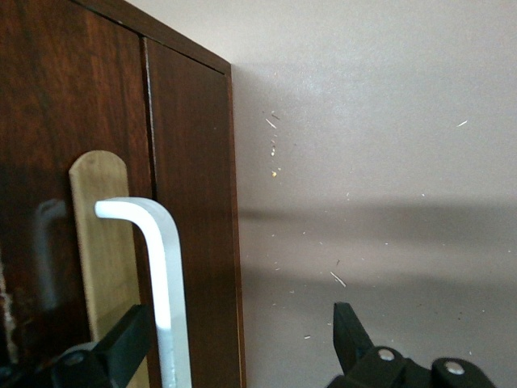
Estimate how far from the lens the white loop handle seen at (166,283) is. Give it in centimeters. 12 cm
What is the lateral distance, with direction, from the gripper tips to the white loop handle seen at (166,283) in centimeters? left by 3 cm
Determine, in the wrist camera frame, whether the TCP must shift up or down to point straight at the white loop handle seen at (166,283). up
